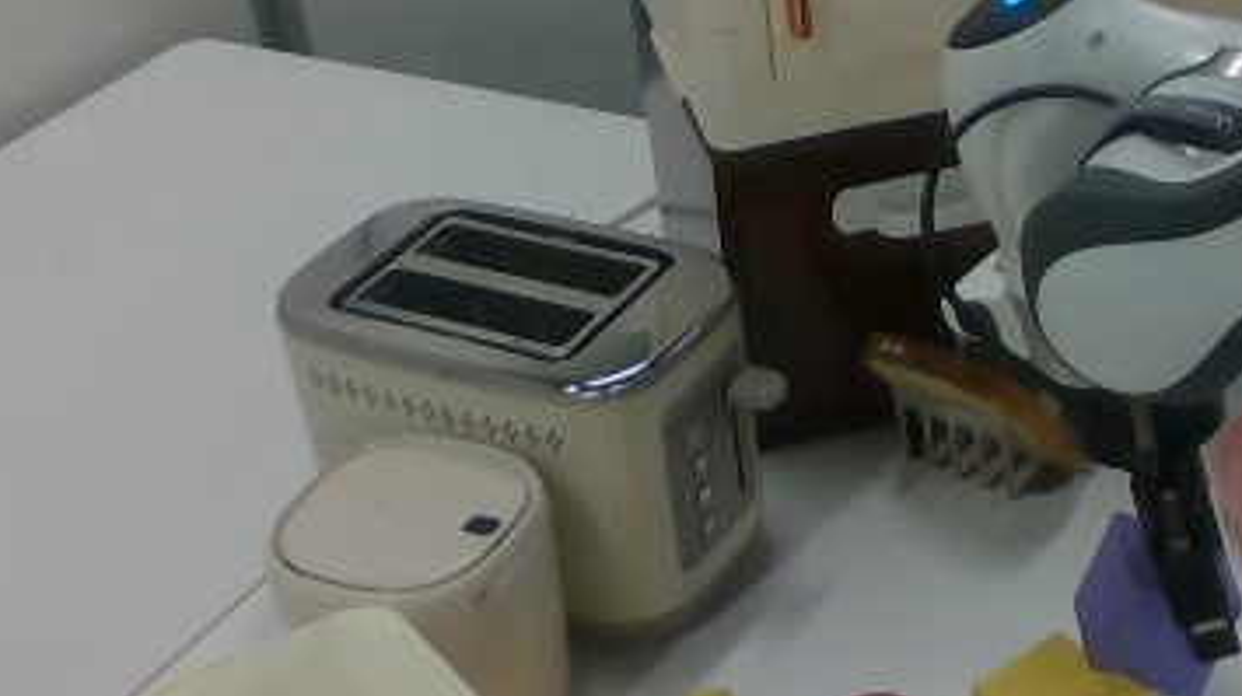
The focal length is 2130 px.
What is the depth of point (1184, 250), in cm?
76.7
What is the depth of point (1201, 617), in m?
0.996
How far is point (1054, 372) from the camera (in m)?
0.958
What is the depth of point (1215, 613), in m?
0.994
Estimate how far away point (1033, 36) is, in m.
0.863
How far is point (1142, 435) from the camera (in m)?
0.967
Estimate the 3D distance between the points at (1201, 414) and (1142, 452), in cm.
3.2
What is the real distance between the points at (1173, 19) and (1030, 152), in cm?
7.9
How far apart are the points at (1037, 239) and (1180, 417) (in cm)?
18.8
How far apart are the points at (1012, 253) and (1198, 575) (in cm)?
17.8
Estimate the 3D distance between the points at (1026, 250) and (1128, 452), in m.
0.186
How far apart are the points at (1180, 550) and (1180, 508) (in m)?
0.024
